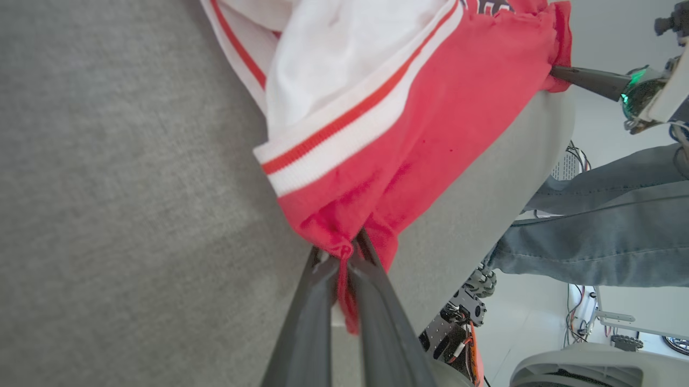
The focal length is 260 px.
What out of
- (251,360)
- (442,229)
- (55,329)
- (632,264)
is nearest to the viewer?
(55,329)

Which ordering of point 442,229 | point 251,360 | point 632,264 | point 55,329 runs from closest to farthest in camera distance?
point 55,329
point 251,360
point 442,229
point 632,264

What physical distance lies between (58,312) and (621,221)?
93.9 cm

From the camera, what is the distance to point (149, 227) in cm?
9.1

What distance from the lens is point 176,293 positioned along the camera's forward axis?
94mm

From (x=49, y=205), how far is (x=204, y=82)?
0.064 metres

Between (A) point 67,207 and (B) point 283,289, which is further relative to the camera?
(B) point 283,289

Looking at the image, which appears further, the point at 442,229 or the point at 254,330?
the point at 442,229

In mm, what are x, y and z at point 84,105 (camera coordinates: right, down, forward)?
(-84, -26, 83)

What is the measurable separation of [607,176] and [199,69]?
1.259m

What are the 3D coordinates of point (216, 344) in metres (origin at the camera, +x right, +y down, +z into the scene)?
(-0.049, 0.062, 0.102)

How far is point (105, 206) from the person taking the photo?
0.278 feet

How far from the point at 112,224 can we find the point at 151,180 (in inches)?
0.73

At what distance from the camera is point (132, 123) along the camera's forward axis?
8.9cm

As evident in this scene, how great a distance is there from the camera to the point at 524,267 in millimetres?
728

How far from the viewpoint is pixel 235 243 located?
105 mm

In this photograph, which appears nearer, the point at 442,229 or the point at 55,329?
the point at 55,329

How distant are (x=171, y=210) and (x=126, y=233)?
0.015 m

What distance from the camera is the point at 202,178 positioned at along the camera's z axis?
0.326ft

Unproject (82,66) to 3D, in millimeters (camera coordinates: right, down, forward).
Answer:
(-85, -39, 83)

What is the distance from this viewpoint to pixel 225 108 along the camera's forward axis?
0.342 ft

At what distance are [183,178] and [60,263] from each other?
0.144 feet

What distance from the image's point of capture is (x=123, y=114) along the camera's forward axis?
0.088 meters
